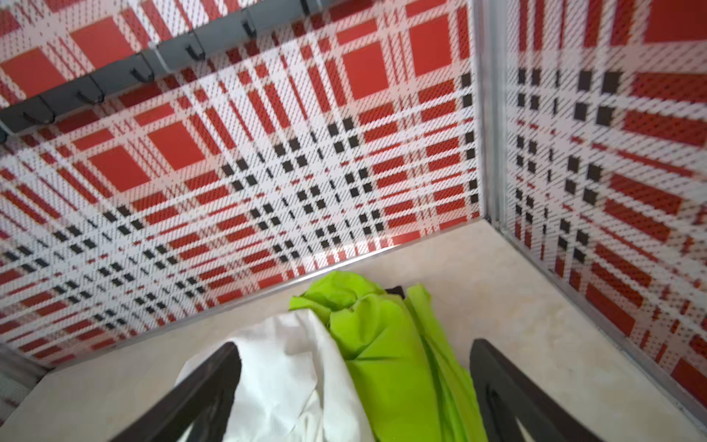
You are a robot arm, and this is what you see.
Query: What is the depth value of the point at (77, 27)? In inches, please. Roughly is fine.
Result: The camera is 14 in from the point at (77, 27).
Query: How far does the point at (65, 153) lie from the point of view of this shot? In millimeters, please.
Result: Somewhere near 427 mm.
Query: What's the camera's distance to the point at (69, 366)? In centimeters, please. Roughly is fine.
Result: Roughly 61 cm from the viewpoint.
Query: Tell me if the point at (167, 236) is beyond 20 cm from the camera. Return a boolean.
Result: true
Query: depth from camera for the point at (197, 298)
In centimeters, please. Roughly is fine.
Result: Approximately 64 cm.
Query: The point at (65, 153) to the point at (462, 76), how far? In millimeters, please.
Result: The distance is about 709 mm.
